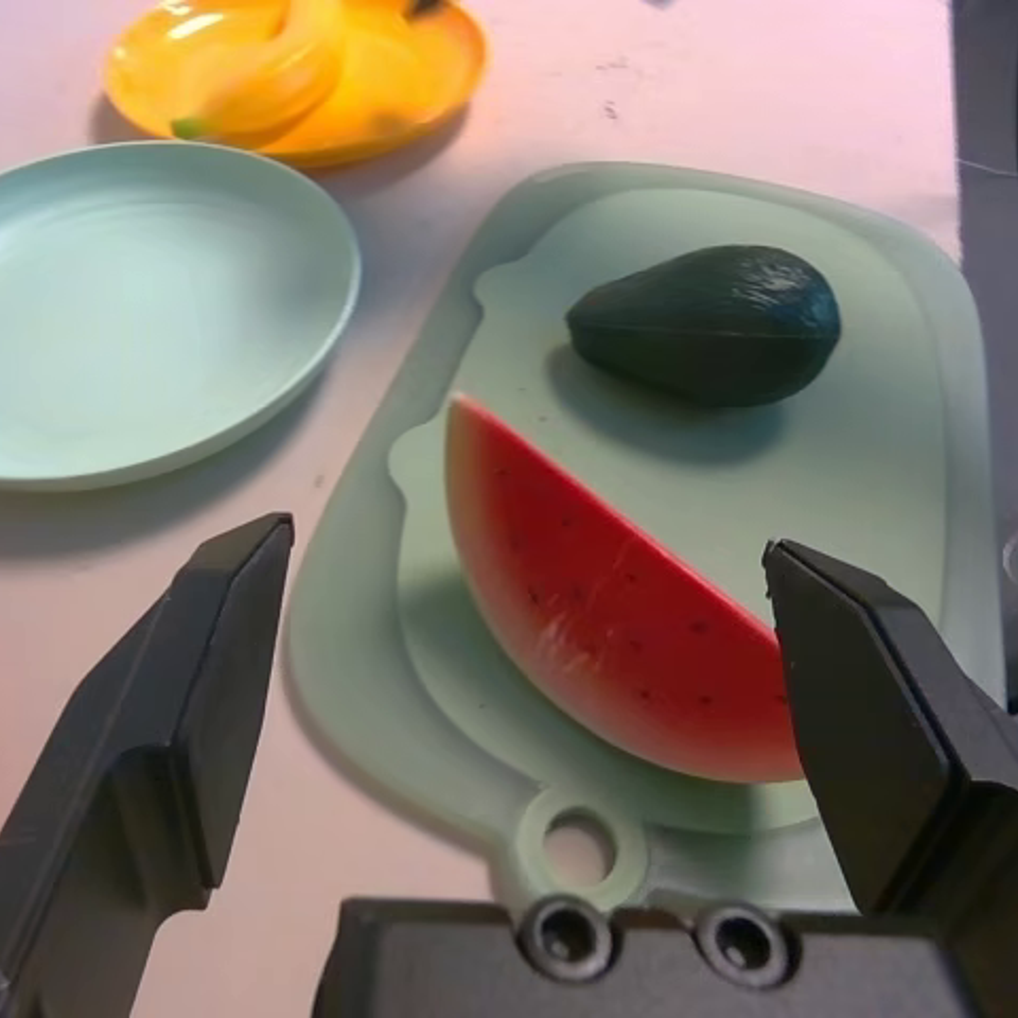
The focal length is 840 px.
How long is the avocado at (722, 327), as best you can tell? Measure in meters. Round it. 0.09
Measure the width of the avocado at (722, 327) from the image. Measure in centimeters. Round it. 5
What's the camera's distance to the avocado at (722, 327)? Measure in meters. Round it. 0.26
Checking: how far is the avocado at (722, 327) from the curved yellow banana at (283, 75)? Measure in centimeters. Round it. 26
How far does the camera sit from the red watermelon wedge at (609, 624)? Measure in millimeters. 194
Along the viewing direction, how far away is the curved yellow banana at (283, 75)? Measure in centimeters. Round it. 39
